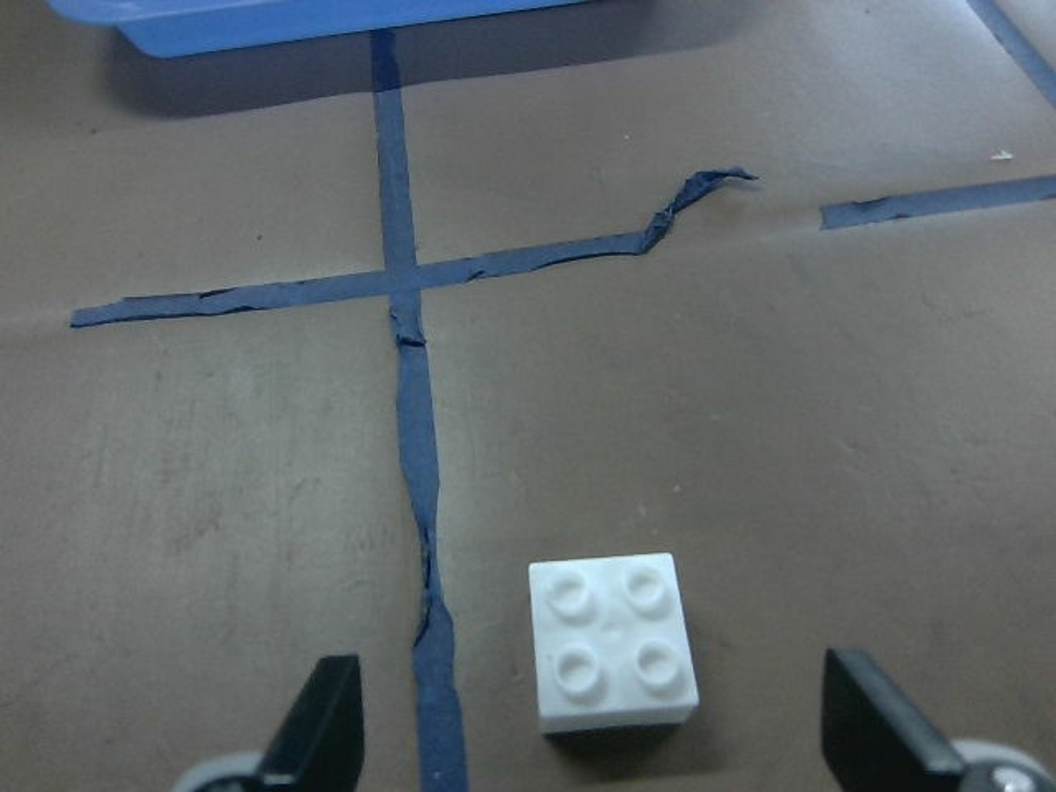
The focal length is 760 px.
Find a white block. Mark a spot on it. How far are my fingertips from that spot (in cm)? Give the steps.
Where the fingertips would meet: at (589, 677), depth: about 16.0 cm
White block: at (614, 664), depth: about 15.3 cm
Forward = object depth - fingertip depth = 15.3 - 16.0 = -0.7 cm
Right of the fingertips: about 0.5 cm
Down from the fingertips: about -0.5 cm
Straight-line distance = sqrt(forward^2 + right^2 + down^2) = sqrt((-0.7)^2 + 0.5^2 + (-0.5)^2) = 1.0 cm
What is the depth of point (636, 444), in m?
0.202
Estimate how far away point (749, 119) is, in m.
0.271
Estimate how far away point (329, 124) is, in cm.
28.0
